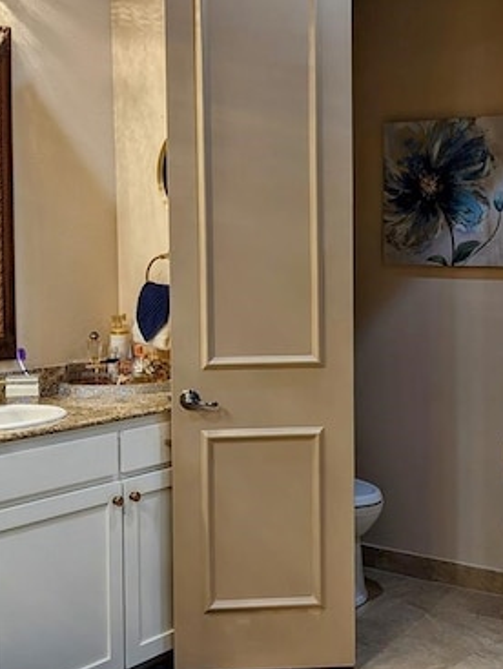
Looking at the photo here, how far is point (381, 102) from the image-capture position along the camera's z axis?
13.8ft

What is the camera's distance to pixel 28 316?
3595 mm

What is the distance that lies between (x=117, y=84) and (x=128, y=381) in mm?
1086

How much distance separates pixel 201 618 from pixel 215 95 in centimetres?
162

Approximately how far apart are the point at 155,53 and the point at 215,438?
138 centimetres

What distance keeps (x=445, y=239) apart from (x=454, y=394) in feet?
1.99

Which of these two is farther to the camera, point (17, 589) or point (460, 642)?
point (460, 642)

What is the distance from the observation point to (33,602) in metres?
3.00

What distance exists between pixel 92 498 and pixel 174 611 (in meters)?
0.51

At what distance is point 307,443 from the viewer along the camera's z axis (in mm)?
3300

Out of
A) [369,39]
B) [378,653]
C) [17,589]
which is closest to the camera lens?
[17,589]

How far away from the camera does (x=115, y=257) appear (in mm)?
3888

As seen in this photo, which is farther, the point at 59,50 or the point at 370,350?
the point at 370,350

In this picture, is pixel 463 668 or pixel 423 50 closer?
pixel 463 668

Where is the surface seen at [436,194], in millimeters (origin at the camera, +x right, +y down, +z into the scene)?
(725, -550, 4067)

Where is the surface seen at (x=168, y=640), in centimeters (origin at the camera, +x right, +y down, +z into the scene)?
(-26, 96, 340)

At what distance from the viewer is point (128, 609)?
326 centimetres

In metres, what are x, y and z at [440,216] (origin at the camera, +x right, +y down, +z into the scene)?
(0.74, -0.46, 4.07)

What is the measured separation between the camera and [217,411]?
329cm

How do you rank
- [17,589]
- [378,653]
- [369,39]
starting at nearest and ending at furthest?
[17,589], [378,653], [369,39]

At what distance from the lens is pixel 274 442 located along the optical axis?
3.30m

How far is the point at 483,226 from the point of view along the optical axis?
395 centimetres

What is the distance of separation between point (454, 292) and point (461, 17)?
3.47 ft
